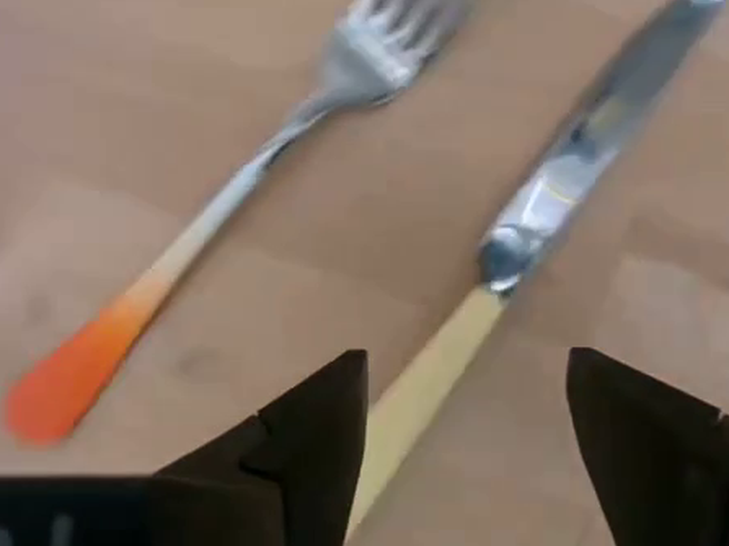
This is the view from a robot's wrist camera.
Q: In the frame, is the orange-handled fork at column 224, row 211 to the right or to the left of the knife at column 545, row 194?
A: Left
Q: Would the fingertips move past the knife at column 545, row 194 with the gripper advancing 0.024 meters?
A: No
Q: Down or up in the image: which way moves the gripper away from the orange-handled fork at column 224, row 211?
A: Down
